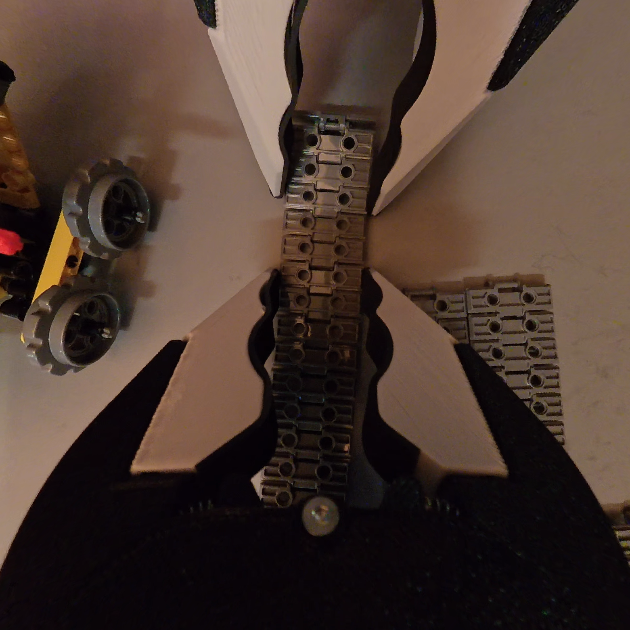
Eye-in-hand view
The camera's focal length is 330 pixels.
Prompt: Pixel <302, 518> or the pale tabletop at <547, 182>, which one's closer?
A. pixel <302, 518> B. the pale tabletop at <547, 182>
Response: A

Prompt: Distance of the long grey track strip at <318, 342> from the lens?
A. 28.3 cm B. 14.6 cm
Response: B

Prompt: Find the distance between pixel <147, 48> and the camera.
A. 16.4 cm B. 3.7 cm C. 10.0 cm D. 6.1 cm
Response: A

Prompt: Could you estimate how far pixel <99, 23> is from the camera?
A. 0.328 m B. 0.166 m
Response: B

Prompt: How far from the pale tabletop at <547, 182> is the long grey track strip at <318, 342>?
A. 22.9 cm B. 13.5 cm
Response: B

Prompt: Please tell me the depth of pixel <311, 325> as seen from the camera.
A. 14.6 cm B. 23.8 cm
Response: A

